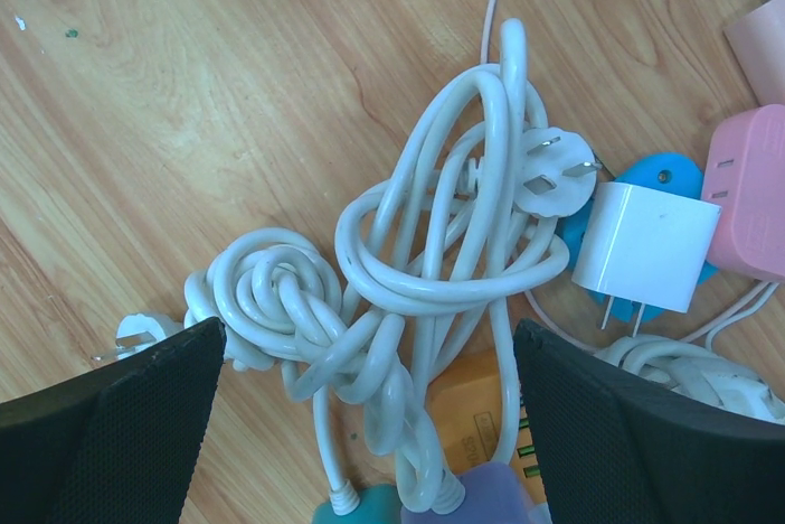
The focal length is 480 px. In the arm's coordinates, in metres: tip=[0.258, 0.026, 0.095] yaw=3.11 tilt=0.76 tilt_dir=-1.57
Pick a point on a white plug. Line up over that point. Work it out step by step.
White plug: at (650, 232)
Where the gripper would land: (370, 320)
Gap right in the picture: about 0.101 m
Gap up in the picture: about 0.029 m
Picture right, in the arm's axes = (cos(yaw), sin(yaw)) = (cos(3.11), sin(3.11)) = (-1.000, 0.032)
Picture up, in the arm's axes = (-sin(yaw), cos(yaw)) = (-0.032, -1.000)
Move = gap right * picture right + gap up * picture up = 0.101 * (-1.000, 0.032) + 0.029 * (-0.032, -1.000) = (-0.102, -0.026) m
New position = tip + move = (0.258, 0.026) + (-0.102, -0.026) = (0.156, 0.000) m
Distance to move = sqrt((-0.102)^2 + (-0.026)^2) = 0.105 m
Lined up to begin with (within 0.02 m)? 0.105 >= 0.02, so no
